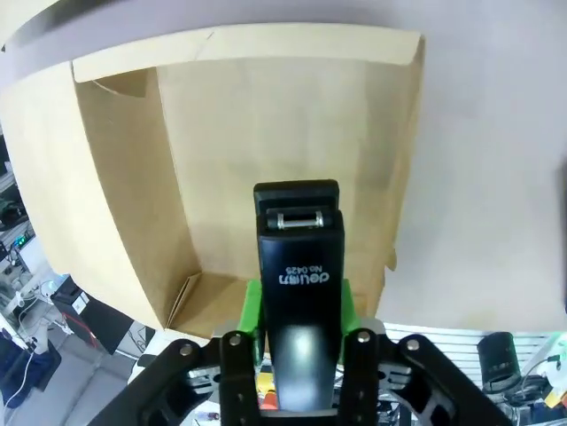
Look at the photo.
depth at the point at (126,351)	271.0cm.
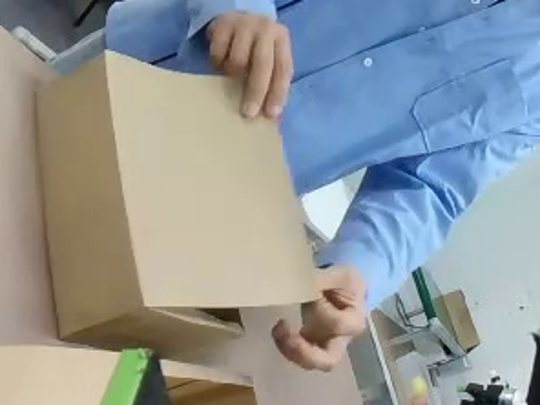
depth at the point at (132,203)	51.5cm.
